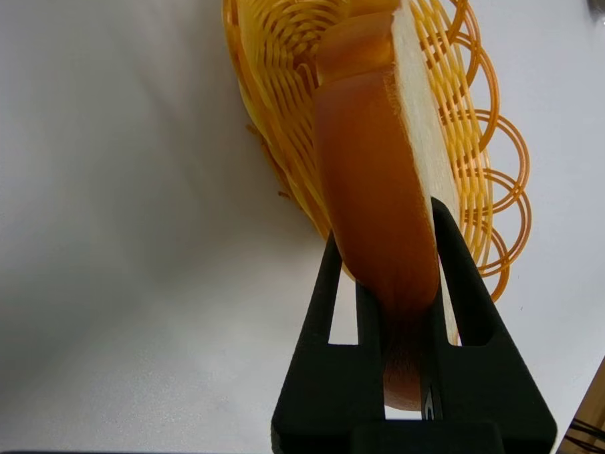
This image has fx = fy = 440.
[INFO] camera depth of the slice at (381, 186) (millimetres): 79
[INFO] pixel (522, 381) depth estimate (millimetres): 68
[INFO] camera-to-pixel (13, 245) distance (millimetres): 143
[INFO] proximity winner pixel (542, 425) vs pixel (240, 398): pixel (542, 425)
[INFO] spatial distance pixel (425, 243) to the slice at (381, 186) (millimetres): 14
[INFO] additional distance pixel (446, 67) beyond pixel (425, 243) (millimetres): 107
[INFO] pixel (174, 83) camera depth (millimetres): 166
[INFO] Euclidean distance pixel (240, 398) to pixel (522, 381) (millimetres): 142
